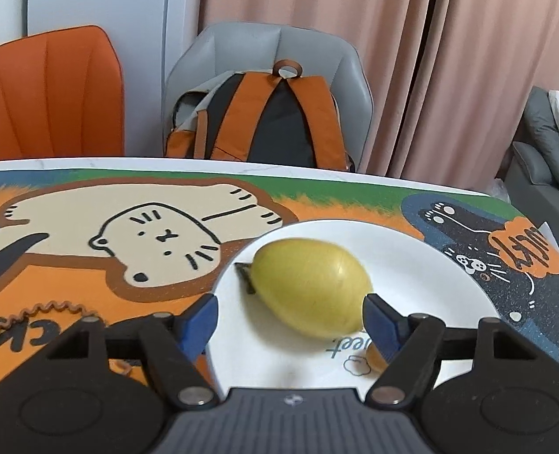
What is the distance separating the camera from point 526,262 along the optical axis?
324mm

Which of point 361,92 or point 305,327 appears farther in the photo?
point 361,92

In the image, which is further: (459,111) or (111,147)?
(459,111)

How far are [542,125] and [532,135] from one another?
9.8 cm

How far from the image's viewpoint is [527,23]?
112.4 cm

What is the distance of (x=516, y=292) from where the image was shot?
281mm

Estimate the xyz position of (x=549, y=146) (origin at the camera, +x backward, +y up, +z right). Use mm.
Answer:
(-1414, 471, 1601)

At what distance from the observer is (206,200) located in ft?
1.113

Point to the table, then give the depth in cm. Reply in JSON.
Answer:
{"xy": [252, 169], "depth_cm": 40.5}

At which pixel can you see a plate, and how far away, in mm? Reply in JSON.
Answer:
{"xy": [441, 275], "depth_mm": 243}

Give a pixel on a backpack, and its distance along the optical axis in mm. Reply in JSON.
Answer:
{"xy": [269, 122], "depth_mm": 616}

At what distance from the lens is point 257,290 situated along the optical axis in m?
0.211

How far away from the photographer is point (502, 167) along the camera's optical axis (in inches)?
68.54

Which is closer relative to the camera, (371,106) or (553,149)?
(371,106)

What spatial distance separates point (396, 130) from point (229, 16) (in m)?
0.932

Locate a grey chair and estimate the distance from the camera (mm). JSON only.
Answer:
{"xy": [340, 54], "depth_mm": 678}

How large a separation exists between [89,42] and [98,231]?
732mm

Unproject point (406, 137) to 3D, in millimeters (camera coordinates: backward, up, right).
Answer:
(-1517, 450, 636)

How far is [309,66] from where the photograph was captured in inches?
27.18

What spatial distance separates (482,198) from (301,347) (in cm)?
40.3

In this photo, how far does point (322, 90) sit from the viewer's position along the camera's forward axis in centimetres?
63.8

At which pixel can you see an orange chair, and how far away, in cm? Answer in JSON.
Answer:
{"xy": [46, 98], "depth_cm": 68.9}

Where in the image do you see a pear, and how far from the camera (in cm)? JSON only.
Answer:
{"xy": [310, 286], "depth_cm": 18.8}
